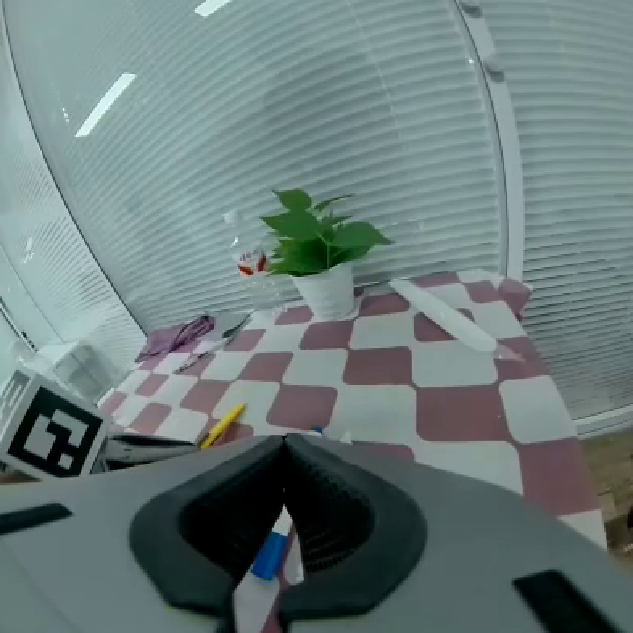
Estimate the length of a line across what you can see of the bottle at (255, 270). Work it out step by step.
Real size ~ 21.4 cm
Opposite edges: (233, 212), (272, 314)
Size in pixels = sqrt((272 - 233)**2 + (314 - 212)**2) = 109 px
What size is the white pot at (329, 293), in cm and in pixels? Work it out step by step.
Real size ~ 8.0 cm
Opposite edges: (306, 301), (352, 287)
Size in pixels = sqrt((352 - 306)**2 + (301 - 287)**2) = 48 px
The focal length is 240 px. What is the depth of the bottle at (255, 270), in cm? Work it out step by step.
Depth = focal length * real size / size in pixels = 240 * 21.4 / 109 = 47.1 cm
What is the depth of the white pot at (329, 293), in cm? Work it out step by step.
Depth = focal length * real size / size in pixels = 240 * 8.0 / 48 = 40.0 cm
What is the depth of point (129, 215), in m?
0.590
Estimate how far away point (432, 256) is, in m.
0.426
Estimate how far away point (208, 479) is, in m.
0.066
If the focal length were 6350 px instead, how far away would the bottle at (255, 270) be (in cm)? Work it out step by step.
Depth = focal length * real size / size in pixels = 6350 * 21.4 / 109 = 1246.7 cm
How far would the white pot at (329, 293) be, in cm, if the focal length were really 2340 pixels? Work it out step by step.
Depth = focal length * real size / size in pixels = 2340 * 8.0 / 48 = 390.0 cm
